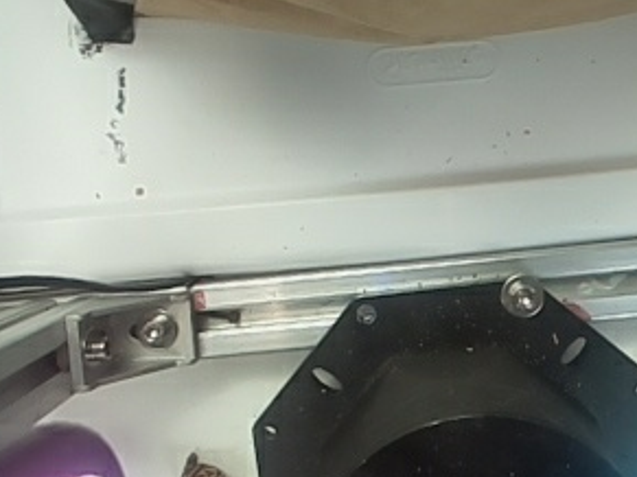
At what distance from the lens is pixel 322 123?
0.982 feet

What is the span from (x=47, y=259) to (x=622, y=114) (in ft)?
0.82

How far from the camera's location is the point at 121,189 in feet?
1.04

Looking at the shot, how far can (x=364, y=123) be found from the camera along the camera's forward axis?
0.30 meters

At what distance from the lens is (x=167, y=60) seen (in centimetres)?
30.8

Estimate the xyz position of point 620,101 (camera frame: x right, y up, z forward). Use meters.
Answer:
(0.120, 0.054, 0.278)

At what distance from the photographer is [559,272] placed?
0.942 feet

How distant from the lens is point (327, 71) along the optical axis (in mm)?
297

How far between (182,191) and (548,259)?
0.509 ft

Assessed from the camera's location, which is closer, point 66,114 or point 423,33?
point 423,33

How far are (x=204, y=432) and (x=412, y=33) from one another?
22.0 cm

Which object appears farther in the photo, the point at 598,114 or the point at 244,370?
the point at 244,370

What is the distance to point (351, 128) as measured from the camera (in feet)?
0.97

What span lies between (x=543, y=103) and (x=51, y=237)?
0.22 metres

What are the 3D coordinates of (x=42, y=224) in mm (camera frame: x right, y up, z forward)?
(-121, 6, 322)

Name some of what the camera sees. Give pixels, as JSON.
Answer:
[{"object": "black round mount", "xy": [460, 438]}, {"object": "metal rail", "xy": [581, 285]}]

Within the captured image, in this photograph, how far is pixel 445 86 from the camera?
288mm

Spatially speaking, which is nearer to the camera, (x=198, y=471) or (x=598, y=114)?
(x=598, y=114)
